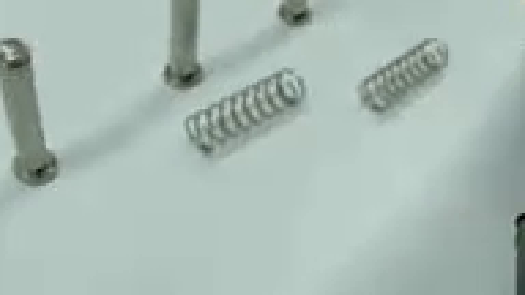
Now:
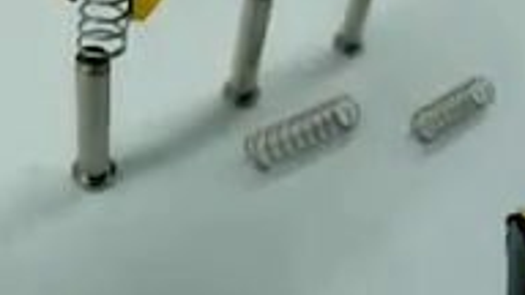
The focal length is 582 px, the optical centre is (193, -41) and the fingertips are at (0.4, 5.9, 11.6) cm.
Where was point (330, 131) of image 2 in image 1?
[275, 106]
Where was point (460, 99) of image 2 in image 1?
[413, 63]
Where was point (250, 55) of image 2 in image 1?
[185, 35]
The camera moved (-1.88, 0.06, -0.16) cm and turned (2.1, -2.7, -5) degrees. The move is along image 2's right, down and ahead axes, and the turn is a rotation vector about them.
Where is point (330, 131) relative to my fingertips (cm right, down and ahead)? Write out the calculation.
Match in image 1: (275, 106)
Lens distortion: too large to triangulate
Estimated depth ≈ 24.0 cm
Right of the camera ≈ 6.0 cm
Down from the camera ≈ 7.5 cm
From the fingertips = (right, down, depth) - fingertips = (6.0, 7.5, 24.0) - (0.4, 5.9, 11.6) = (5.6, 1.6, 12.4) cm
Is that point where the fingertips would close? no
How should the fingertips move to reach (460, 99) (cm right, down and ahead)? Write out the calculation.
Match in image 1: (413, 63)
Lens distortion: too large to triangulate
Estimated depth ≈ 25.3 cm
Right of the camera ≈ 12.8 cm
Down from the camera ≈ 6.8 cm
From the fingertips = (right, down, depth) - fingertips = (12.8, 6.8, 25.3) - (0.4, 5.9, 11.6) = (12.4, 0.9, 13.7) cm
Is that point where the fingertips would close? no
